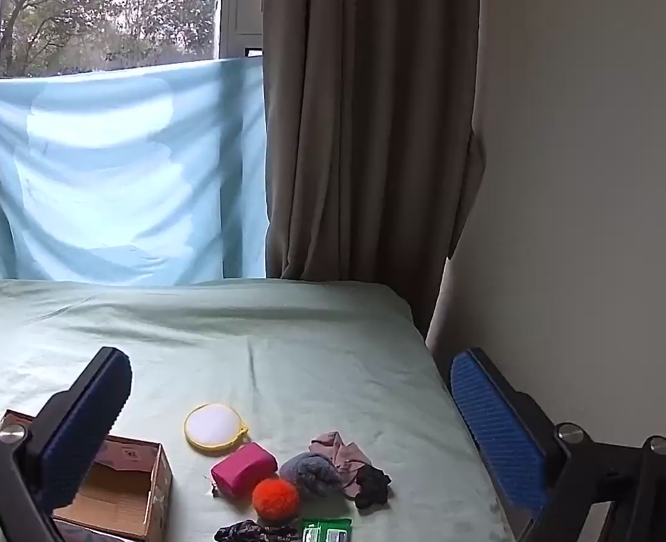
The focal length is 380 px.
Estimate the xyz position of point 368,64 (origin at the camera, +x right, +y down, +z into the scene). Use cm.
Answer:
(9.0, -45.5, 75.4)

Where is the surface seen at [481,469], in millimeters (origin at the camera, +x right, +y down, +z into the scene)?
(261, 340, 551)

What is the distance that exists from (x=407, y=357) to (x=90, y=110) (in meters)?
1.022

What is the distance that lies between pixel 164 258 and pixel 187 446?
0.703m

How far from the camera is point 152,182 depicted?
958 mm

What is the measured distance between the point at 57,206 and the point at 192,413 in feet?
2.666

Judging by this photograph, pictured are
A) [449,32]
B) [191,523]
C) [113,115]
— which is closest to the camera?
[191,523]

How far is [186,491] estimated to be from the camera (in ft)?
1.544

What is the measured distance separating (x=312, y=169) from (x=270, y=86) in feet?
0.684

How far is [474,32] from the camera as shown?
669 mm

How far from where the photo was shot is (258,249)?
1089mm

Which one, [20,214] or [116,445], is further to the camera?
[20,214]

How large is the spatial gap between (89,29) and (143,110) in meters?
0.313

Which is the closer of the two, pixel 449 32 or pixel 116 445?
pixel 116 445

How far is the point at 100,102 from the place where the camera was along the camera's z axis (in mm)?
807

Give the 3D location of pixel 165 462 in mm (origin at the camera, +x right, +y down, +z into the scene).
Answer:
(-232, 283, 458)

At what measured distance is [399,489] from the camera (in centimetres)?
52.3

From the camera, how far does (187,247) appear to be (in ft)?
3.575

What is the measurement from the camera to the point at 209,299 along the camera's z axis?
2.734ft

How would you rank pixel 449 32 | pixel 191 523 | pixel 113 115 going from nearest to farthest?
pixel 191 523
pixel 449 32
pixel 113 115

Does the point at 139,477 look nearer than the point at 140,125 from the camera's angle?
Yes

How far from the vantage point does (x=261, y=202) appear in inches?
39.92

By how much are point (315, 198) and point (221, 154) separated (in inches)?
12.46
